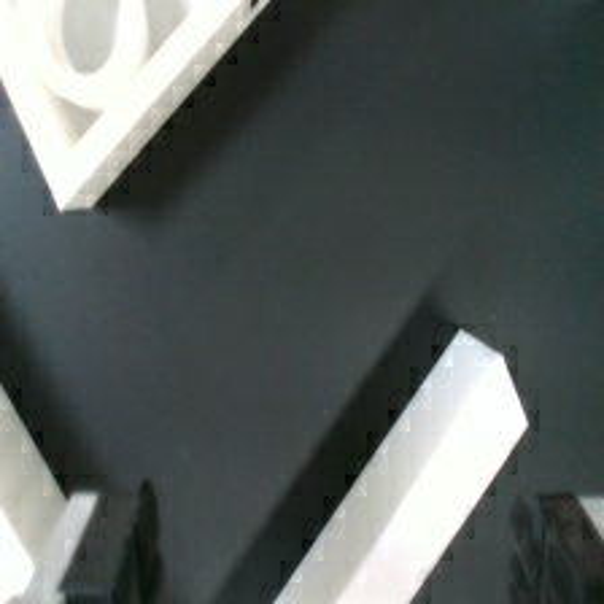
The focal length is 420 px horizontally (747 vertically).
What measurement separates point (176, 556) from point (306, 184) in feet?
0.32

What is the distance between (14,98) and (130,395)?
0.226ft

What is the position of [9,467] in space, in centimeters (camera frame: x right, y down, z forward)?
(-9.9, 3.2, 14.1)

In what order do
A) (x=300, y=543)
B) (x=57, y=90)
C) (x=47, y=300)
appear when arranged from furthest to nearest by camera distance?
(x=300, y=543) > (x=47, y=300) > (x=57, y=90)

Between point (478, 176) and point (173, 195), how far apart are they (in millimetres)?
126

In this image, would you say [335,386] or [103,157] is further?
[335,386]

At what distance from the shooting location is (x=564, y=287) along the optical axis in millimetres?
195

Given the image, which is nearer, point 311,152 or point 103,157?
point 103,157

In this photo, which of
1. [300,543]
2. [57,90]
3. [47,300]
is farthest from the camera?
[300,543]

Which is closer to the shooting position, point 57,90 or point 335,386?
point 57,90

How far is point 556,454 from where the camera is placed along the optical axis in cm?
20.1

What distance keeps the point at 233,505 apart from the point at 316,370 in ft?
0.15

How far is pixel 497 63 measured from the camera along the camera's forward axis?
0.592 ft

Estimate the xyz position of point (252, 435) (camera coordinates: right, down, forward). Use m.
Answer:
(-0.022, 0.032, 0.174)

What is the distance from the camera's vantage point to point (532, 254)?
0.626 ft

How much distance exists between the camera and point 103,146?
0.13 metres

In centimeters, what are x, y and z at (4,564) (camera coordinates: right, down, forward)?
(-9.3, 4.6, 13.0)

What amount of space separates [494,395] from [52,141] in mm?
160

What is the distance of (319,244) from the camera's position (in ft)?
0.57

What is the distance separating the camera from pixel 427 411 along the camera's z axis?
0.17m

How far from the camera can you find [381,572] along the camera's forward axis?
0.515 feet

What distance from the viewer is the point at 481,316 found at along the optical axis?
7.42 inches

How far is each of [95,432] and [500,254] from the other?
0.563 ft
